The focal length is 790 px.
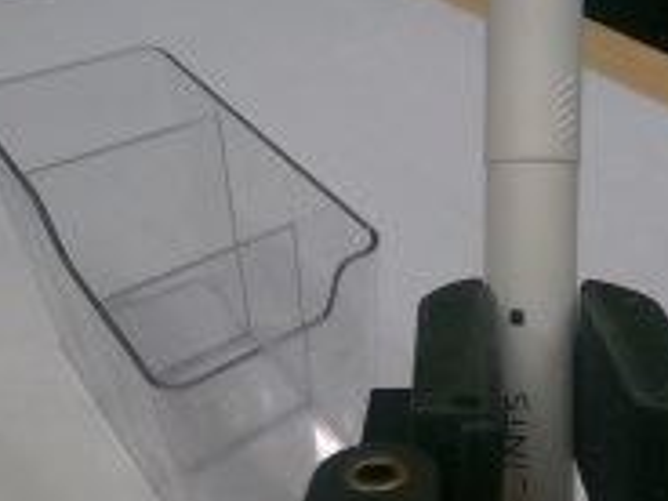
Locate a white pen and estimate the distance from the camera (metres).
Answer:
(531, 226), 0.089 metres

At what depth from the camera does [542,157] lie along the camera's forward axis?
0.088 meters

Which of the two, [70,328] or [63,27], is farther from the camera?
[63,27]

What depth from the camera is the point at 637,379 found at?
0.071 m

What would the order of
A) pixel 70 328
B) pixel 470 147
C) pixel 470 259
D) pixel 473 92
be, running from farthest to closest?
1. pixel 473 92
2. pixel 470 147
3. pixel 470 259
4. pixel 70 328

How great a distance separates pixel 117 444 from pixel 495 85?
8.69 inches

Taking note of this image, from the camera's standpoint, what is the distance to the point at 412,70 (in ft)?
1.581

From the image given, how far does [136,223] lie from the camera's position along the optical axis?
0.271 meters

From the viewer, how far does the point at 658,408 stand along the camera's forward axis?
0.215ft

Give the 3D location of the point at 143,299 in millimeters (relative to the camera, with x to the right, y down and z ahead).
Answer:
(-66, 18, 291)

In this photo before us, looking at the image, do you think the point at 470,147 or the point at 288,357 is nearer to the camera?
the point at 288,357

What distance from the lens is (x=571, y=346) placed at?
0.094 m

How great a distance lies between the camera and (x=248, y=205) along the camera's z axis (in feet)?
0.800

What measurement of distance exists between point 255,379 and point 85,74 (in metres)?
0.128

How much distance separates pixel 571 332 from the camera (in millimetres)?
93

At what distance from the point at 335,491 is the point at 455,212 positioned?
31.9 centimetres

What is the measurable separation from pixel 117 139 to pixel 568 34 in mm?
211

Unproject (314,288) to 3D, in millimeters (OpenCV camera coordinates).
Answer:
(-5, 11, 224)
